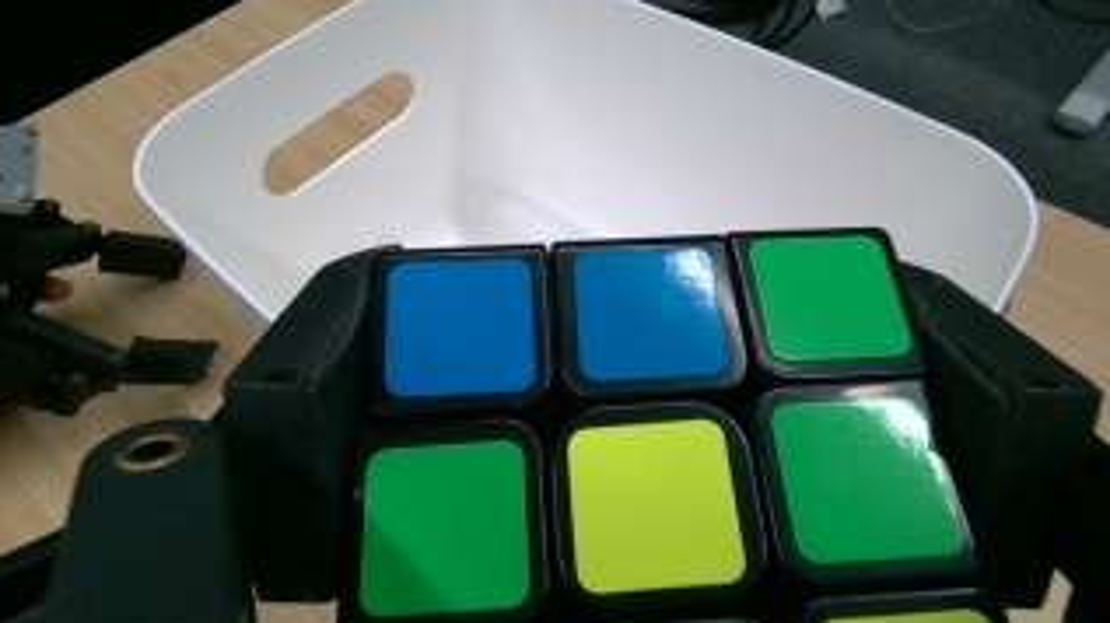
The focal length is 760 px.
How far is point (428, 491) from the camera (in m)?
0.075
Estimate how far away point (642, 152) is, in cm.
34.0
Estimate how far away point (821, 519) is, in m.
0.073
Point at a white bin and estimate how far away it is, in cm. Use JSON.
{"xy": [597, 124], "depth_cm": 34.8}
